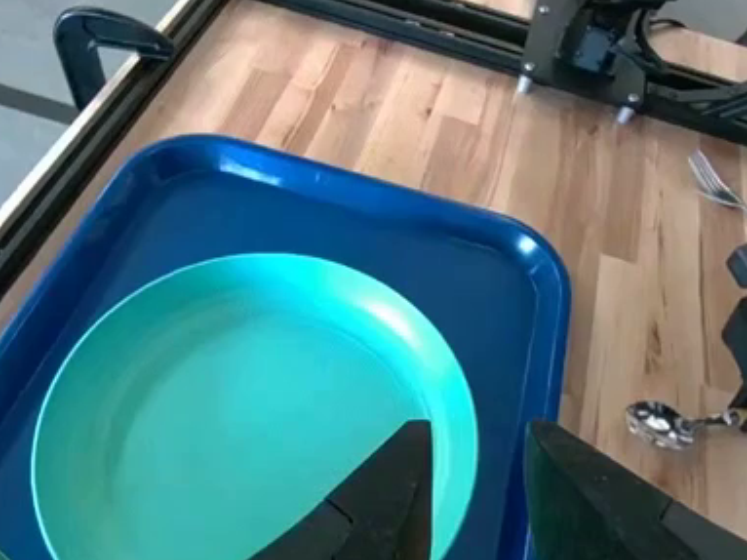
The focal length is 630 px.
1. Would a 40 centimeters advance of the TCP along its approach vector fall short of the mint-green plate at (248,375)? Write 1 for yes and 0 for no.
0
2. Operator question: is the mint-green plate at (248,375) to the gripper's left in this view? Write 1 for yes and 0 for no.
1
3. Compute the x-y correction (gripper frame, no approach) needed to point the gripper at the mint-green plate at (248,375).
left 13.0 centimeters, then down 10.9 centimeters
